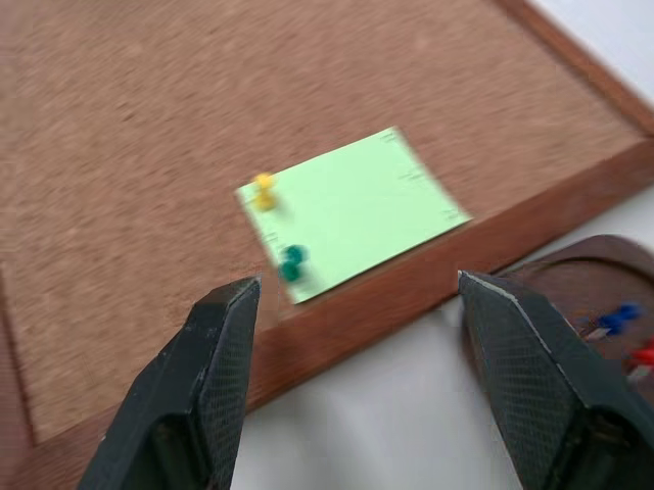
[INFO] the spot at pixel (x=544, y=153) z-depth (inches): 7
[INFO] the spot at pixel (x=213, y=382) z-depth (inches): 3
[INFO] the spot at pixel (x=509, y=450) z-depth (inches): 3
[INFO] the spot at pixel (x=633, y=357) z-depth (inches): 5
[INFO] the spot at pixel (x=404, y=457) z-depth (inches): 5
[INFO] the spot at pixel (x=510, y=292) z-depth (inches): 3
